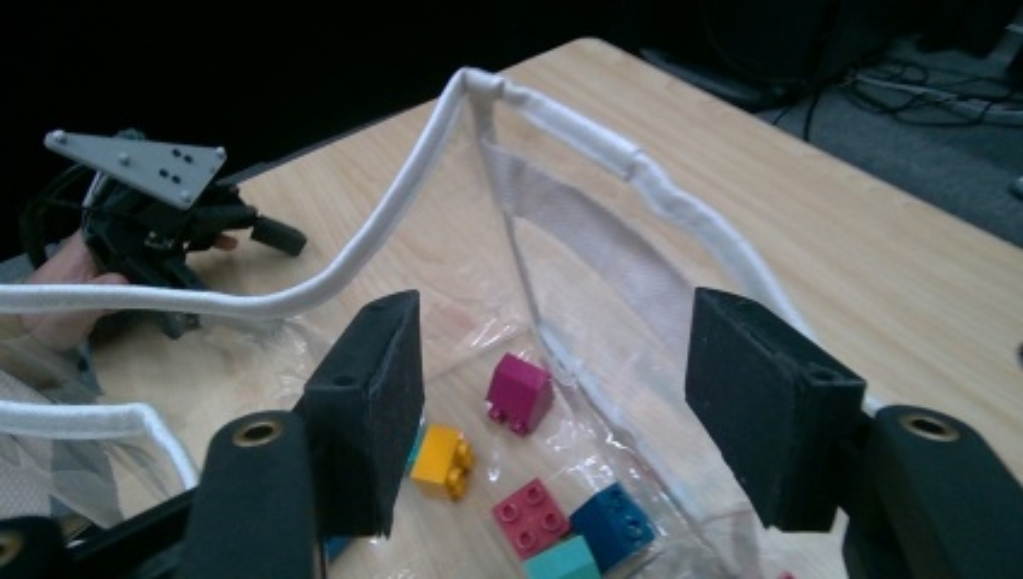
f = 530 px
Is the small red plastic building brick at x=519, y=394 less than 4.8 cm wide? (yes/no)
Yes

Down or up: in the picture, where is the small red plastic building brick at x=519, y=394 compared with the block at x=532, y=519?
Up

